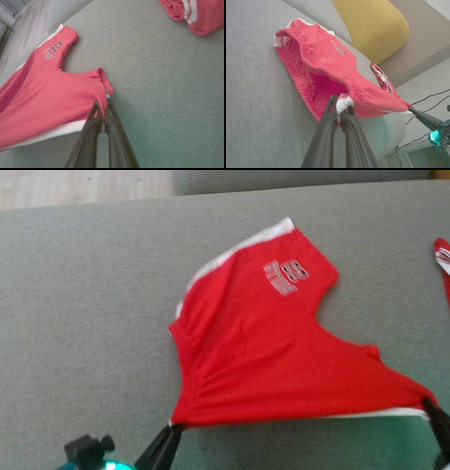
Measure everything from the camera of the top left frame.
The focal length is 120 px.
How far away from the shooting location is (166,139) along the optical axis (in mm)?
144

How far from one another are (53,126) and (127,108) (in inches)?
4.52

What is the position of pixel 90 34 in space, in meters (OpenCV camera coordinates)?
(-0.049, -0.113, 0.272)

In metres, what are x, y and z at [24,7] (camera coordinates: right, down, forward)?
(-2.244, -1.993, 2.833)

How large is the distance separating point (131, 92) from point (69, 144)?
0.468ft

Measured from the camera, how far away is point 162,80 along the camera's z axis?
17.0cm

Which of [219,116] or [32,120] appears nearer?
[219,116]

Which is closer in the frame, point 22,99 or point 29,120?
point 29,120

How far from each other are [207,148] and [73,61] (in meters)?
0.26

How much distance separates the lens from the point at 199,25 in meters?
0.16

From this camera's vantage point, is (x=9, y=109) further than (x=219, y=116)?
Yes

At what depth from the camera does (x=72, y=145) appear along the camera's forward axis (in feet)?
0.62

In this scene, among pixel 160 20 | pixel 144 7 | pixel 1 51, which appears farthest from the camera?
pixel 1 51

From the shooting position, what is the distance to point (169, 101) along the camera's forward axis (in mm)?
157

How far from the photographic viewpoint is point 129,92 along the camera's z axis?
0.596 ft

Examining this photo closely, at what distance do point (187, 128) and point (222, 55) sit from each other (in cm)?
10.3

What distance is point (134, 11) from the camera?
248 mm

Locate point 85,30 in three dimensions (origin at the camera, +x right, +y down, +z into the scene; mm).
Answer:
(-65, -133, 290)

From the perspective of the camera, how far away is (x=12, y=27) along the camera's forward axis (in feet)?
8.20

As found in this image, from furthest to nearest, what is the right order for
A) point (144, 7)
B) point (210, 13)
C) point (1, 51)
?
point (1, 51), point (144, 7), point (210, 13)

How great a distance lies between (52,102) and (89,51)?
5.08 inches

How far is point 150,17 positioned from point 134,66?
10.1cm

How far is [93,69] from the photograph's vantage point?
225mm
